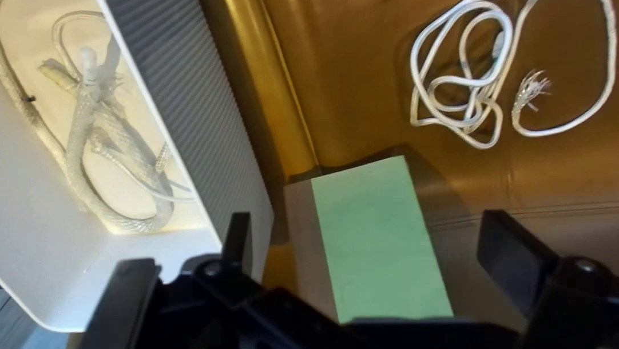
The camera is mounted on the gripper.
Along the camera's viewing axis, the point at (124, 303) is 9.7cm out.
The vector from the point at (60, 45) to the point at (290, 115) has a length of 26.0cm.
Looking through the camera, the point at (60, 45) is about 44.4cm away.
The point at (290, 115) sits 47.3cm from the camera.
The distance between the lens and the point at (8, 0) is 42.6cm.
